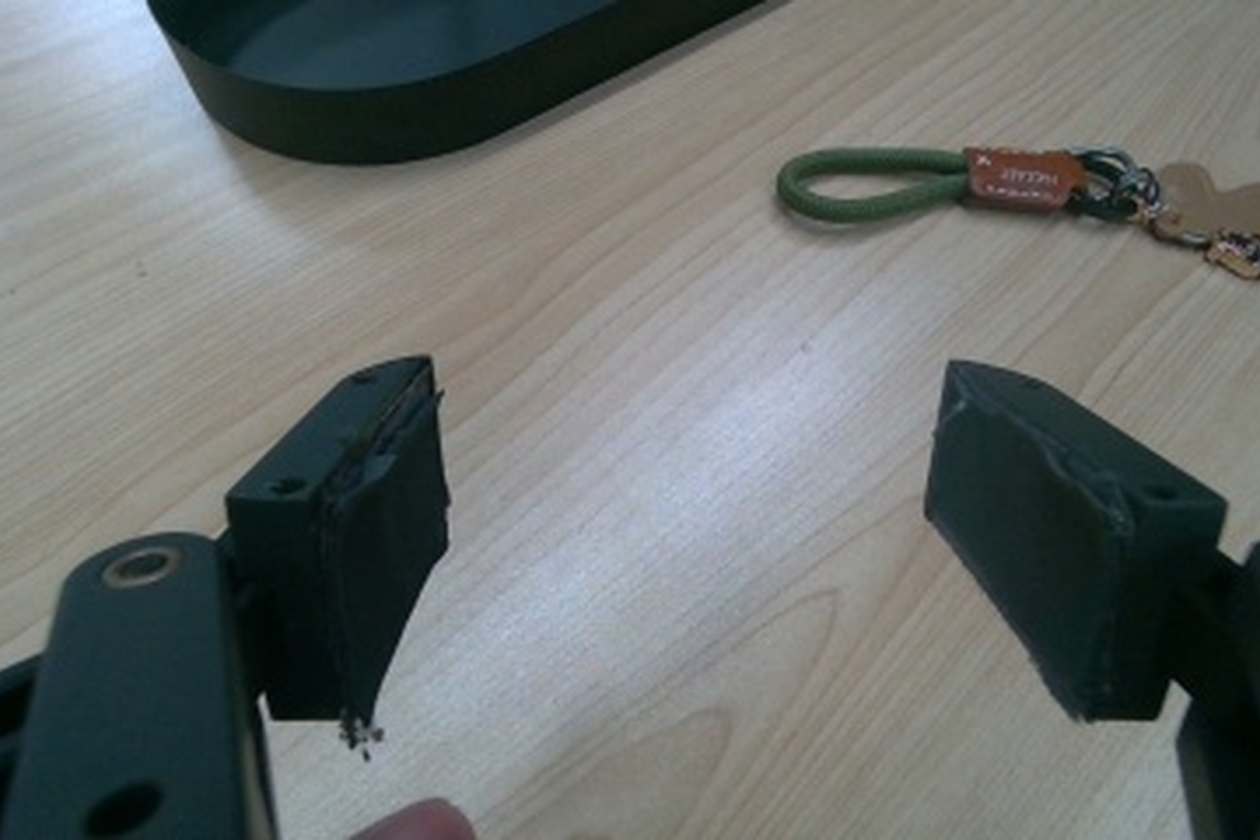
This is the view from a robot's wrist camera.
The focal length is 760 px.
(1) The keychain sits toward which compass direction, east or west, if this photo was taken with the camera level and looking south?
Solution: west
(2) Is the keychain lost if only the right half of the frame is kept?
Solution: no
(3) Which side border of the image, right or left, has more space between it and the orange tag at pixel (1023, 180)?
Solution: left
